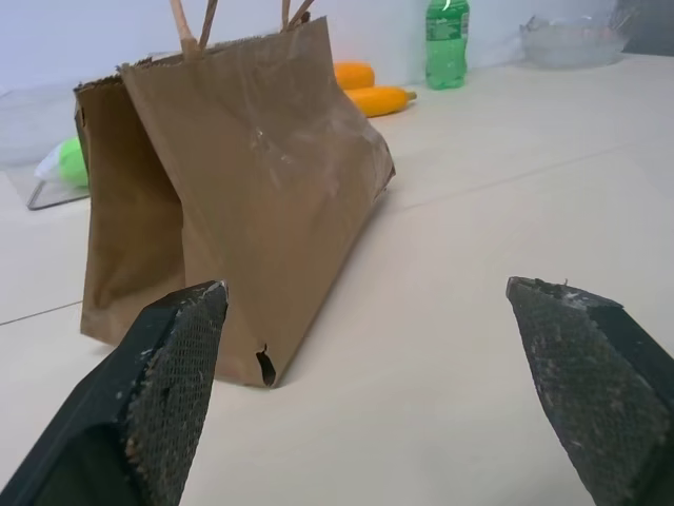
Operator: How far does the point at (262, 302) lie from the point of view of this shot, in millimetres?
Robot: About 175 millimetres.
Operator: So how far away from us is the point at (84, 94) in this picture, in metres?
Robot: About 0.140 metres.
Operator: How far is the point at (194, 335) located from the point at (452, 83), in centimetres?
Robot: Around 65.3 centimetres, point to point.
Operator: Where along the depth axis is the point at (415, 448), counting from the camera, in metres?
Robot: That's 0.149 metres.
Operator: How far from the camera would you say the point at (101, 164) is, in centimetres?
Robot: 15.5 centimetres, roughly.
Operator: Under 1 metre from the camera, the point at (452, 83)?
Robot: Yes
